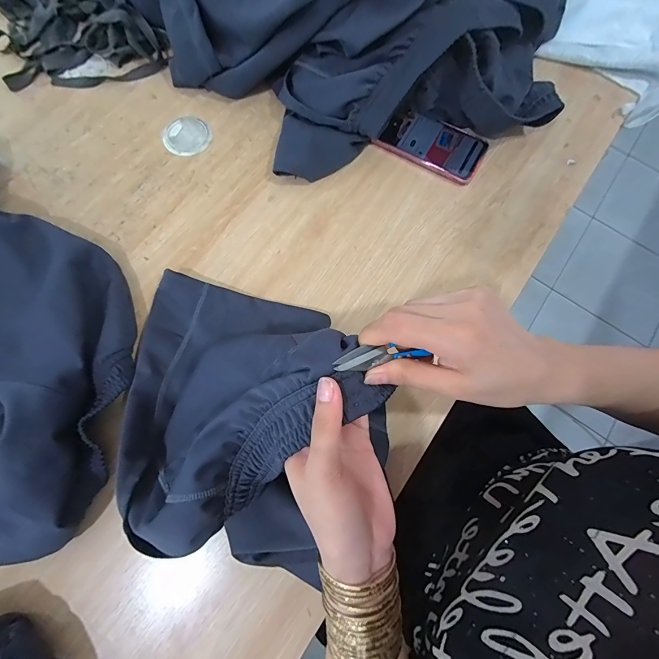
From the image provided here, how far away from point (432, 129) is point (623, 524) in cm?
49.7

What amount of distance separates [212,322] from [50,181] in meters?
0.308

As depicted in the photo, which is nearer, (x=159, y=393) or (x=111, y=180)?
(x=159, y=393)

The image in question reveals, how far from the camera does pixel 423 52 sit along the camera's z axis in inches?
16.07

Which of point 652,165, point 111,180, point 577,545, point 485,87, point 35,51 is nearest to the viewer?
point 577,545

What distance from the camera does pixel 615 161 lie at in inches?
55.80

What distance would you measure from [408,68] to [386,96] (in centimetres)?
4.0

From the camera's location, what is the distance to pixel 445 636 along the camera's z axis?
195mm

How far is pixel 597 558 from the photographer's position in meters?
0.176

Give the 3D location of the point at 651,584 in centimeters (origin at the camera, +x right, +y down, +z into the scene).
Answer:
(15.2, 12.1, 15.7)

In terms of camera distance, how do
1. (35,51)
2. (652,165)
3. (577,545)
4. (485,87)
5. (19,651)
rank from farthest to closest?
(652,165) → (35,51) → (485,87) → (19,651) → (577,545)

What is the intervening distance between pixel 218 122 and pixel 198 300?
0.278m

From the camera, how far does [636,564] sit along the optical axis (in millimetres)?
165

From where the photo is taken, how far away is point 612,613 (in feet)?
0.519

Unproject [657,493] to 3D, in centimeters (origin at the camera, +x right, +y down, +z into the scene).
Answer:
(18.0, 9.0, 18.2)

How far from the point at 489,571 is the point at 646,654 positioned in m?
0.073

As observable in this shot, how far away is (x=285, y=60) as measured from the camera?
460 mm

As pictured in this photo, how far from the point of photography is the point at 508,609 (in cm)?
18.1

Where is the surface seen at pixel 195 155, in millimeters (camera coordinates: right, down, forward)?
(-187, -242, 462)

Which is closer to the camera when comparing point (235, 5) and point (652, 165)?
point (235, 5)

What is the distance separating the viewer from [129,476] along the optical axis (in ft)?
0.945

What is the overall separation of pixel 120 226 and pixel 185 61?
25.3cm

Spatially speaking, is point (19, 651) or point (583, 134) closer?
point (19, 651)
